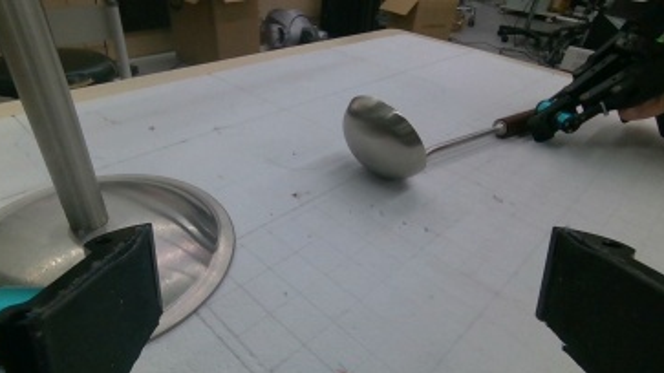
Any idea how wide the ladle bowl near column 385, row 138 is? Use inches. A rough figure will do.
3in

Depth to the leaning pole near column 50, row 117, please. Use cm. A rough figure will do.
17cm

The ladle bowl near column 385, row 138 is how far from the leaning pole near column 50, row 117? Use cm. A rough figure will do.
19cm

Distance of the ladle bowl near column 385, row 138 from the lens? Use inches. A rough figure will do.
10in

